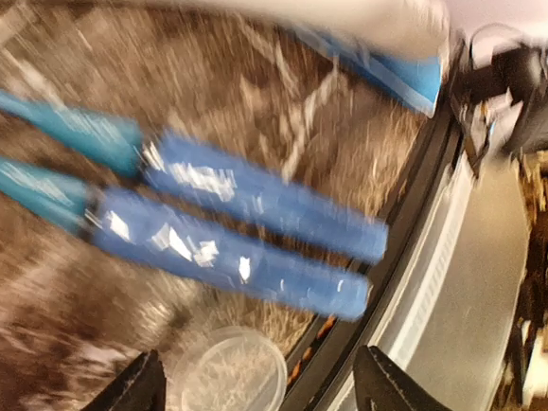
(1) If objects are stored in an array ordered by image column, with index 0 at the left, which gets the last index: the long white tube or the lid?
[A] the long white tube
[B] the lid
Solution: A
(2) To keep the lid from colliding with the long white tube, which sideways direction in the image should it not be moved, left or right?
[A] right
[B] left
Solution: A
